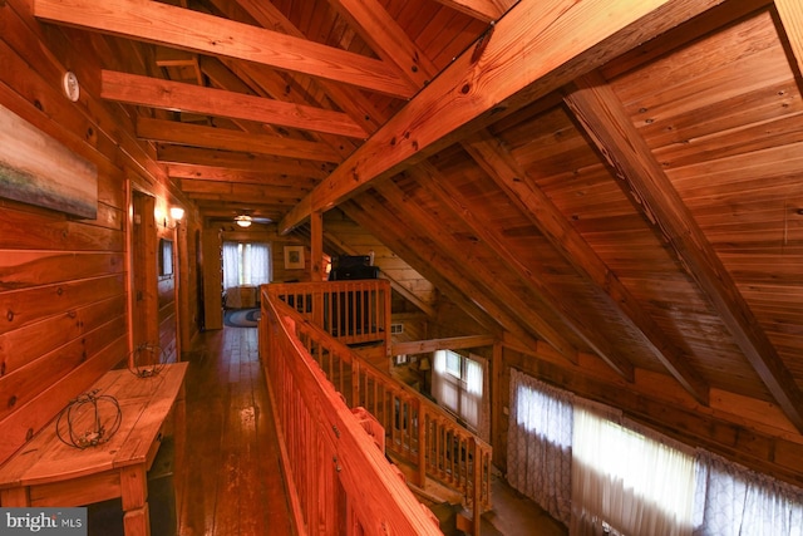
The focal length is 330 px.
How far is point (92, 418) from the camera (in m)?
1.55
